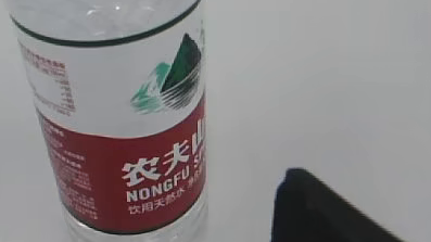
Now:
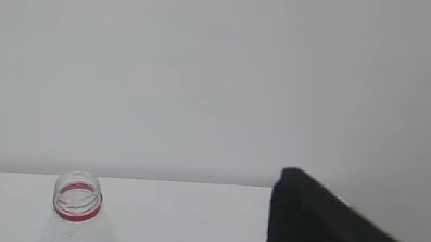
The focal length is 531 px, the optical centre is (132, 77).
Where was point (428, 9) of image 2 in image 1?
out of view
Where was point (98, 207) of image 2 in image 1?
out of view
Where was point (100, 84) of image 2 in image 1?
out of view
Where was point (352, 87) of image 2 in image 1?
out of view
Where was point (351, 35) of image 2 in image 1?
out of view
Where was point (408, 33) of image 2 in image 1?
out of view
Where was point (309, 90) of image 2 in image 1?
out of view
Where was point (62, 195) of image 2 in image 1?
out of view
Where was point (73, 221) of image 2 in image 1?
out of view
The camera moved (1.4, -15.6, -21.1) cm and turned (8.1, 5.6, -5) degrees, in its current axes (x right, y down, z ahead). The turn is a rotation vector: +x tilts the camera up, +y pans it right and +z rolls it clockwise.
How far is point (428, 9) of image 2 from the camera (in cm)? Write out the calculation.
Match in image 1: out of view, so can't triangulate
Depth by eye ~ 53.7 cm
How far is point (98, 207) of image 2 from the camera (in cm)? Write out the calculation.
Match in image 1: out of view, so can't triangulate
Depth by eye ~ 33.3 cm
